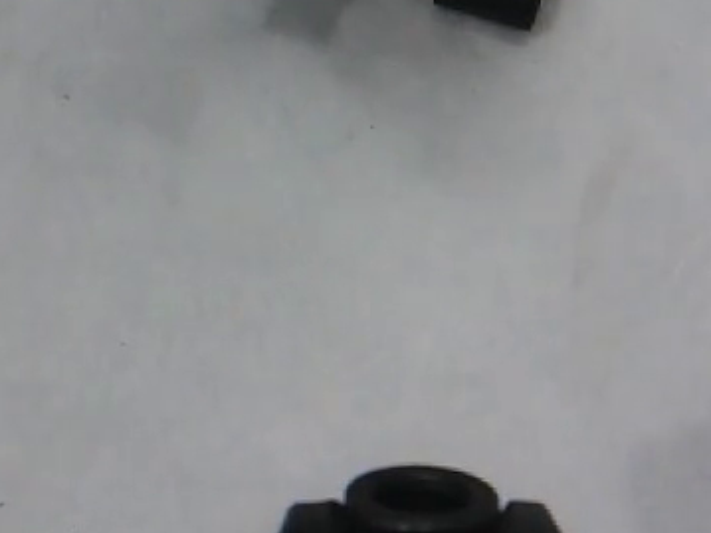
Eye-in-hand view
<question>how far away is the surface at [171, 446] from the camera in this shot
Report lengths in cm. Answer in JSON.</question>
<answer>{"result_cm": 29.5}</answer>
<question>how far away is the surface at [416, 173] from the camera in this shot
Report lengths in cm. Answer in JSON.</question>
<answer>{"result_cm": 30.9}</answer>
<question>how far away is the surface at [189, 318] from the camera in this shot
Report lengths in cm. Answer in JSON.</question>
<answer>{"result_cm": 30.2}</answer>
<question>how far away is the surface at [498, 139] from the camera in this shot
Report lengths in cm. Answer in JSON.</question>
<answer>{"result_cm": 31.1}</answer>
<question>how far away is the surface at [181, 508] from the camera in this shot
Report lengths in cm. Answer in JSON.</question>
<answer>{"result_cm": 29.2}</answer>
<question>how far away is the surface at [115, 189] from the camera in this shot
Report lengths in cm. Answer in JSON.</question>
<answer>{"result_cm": 30.9}</answer>
